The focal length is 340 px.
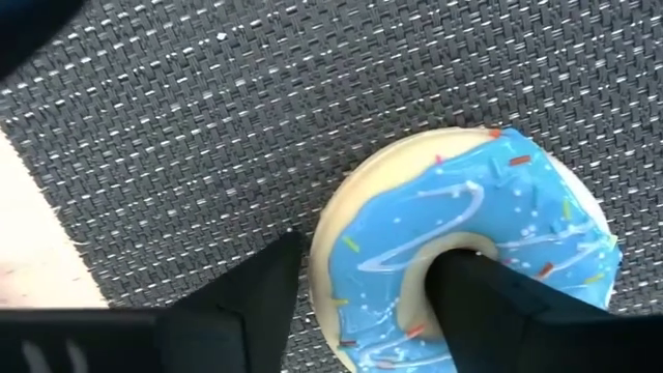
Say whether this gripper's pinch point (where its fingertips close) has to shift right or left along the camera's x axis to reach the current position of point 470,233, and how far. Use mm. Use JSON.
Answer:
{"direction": "right", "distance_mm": 22}

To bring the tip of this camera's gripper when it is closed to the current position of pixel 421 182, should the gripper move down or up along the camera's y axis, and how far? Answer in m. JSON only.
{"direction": "up", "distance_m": 0.021}

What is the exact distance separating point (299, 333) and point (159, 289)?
51mm

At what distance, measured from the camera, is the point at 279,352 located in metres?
0.081

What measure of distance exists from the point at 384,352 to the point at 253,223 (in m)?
0.055

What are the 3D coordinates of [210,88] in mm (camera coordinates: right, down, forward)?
(-35, -29, 95)

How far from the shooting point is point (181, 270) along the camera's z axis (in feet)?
0.370

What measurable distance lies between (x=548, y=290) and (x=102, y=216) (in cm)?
12.5

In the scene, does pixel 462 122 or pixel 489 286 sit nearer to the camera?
pixel 489 286

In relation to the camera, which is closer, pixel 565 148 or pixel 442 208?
pixel 442 208

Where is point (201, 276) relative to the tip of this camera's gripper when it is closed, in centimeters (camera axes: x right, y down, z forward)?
(-5.5, 1.0, 0.4)

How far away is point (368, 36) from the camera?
0.301ft

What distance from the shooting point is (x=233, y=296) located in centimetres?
6.4

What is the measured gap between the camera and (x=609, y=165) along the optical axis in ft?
0.337

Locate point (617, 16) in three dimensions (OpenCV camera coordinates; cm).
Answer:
(7.7, -4.7, 9.0)

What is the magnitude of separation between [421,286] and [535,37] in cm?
7.5

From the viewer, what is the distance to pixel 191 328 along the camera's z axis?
0.041 metres

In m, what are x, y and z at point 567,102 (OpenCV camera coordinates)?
(0.068, -0.026, 0.097)

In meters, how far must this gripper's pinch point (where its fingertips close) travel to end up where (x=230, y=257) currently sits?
0.045

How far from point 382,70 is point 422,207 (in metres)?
0.042

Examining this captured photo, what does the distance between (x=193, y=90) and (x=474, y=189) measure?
80mm

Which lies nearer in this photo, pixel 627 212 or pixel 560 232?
pixel 560 232

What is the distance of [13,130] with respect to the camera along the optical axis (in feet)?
0.324

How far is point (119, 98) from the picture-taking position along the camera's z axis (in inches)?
3.79

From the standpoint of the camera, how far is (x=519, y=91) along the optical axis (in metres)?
0.096
